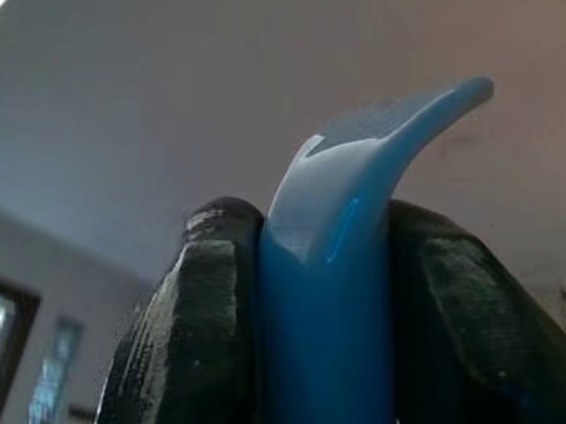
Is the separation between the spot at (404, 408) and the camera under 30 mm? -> no
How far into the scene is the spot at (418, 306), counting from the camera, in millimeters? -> About 69 mm.
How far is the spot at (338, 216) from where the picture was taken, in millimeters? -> Around 76 mm.
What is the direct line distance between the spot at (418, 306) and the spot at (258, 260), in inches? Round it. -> Somewhere around 1 in.
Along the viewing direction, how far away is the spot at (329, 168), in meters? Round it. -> About 0.08 m.
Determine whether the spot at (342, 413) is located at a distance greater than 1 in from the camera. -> yes
